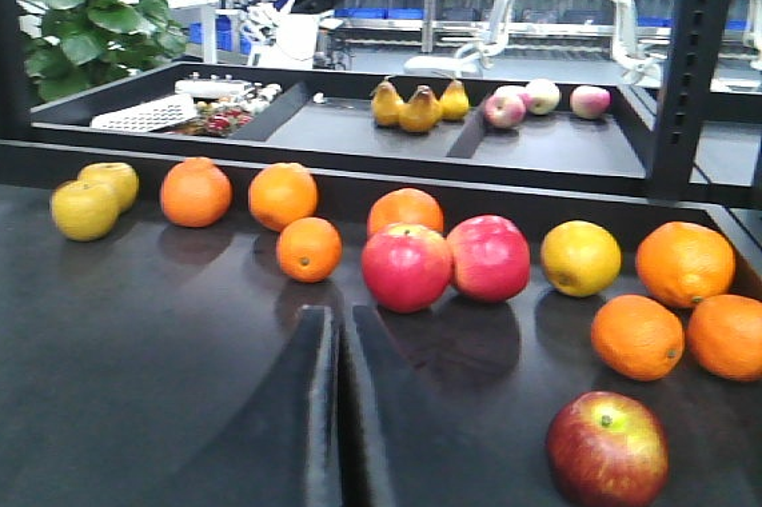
1. How far do you reckon the yellow fruit at [579, 254] is from the apple at [606, 440], in cm? Roughly is fine. Leave out the unit.
32
2. How wide do my fingers need to spread to hold the yellow fruit at [579, 254], in cm? Roughly is fine. Leave out the unit.
8
3. Tell me how far into the scene the apple at [606, 440] sits, measured from the camera. Answer in cm. Roughly is fine. Leave out the unit.
42
